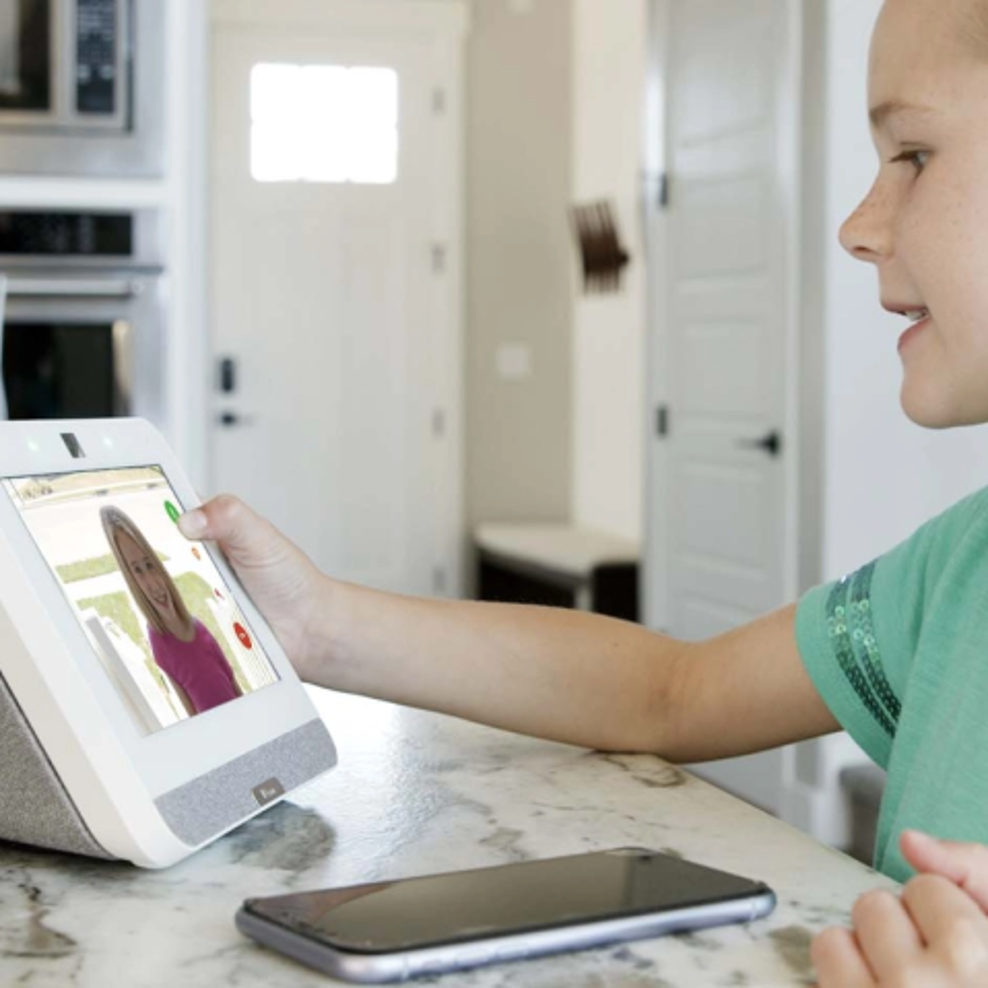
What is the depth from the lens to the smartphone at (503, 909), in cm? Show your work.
Edges: (265, 947), (753, 882)
Actual span parallel to the image plane: about 21.5 cm
Apparent span = sqrt((753 - 265)^2 + (947 - 882)^2) = 492 px
Focal length: about 1720 px
Depth = focal length * actual span / apparent span = 1720 * 21.5 / 492 = 75.2 cm
